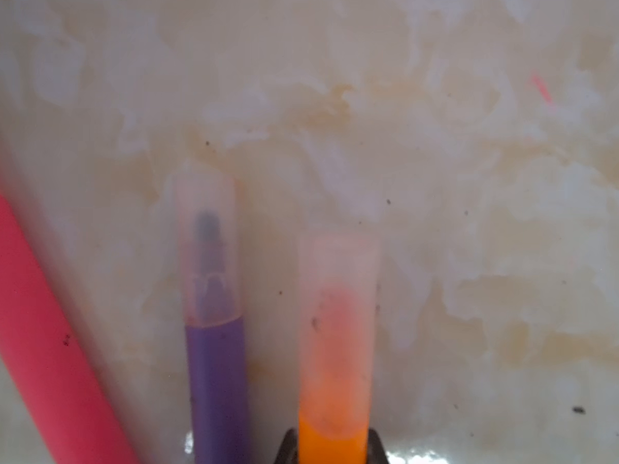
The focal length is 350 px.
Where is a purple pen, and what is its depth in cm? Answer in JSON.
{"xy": [205, 189], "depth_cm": 9.5}
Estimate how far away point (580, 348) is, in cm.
10.1
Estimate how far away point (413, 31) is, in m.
0.093
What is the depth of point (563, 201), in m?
0.098
